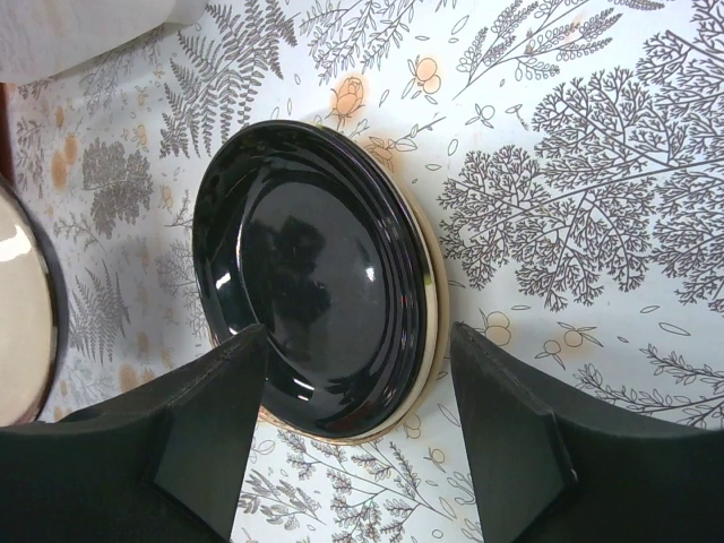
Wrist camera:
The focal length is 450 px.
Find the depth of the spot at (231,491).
Approximately 110 mm.
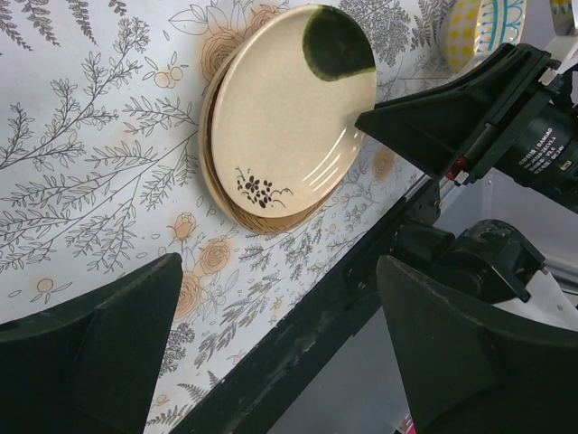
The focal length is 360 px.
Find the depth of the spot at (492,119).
Approximately 239 mm.
